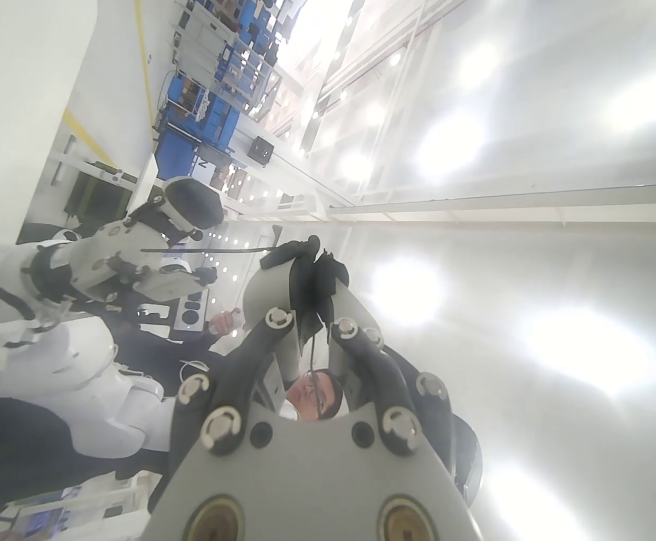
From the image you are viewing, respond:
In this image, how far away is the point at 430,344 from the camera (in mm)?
4242

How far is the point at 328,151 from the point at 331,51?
214.0cm

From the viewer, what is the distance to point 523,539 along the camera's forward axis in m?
2.926

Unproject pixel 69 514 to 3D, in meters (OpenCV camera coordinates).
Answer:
(-5.006, 4.705, 4.370)

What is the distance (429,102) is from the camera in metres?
5.094

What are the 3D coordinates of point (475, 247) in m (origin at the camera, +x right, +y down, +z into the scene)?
(2.467, -0.389, 4.079)

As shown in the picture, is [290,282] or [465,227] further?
[465,227]

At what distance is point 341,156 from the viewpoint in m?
6.538

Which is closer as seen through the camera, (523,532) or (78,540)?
(523,532)

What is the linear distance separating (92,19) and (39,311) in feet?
1.975

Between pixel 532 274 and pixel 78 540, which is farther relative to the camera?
pixel 78 540

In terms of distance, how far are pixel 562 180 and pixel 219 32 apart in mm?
5945

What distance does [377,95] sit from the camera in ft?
20.012

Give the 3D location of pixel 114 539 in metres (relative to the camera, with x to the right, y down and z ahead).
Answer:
(-4.206, 5.288, 4.500)

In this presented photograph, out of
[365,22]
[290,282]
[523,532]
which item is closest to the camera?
[290,282]

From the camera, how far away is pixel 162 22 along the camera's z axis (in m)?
3.014

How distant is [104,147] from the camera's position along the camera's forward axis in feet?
9.173

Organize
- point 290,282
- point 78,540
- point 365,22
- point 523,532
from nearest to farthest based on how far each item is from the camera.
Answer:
point 290,282 < point 523,532 < point 78,540 < point 365,22

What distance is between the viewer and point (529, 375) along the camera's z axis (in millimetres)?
3225

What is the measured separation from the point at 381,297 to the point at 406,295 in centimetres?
58.2

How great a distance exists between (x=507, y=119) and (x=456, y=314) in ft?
10.887

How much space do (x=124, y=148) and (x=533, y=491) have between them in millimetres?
7193

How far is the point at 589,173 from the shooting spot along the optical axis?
10.496 ft
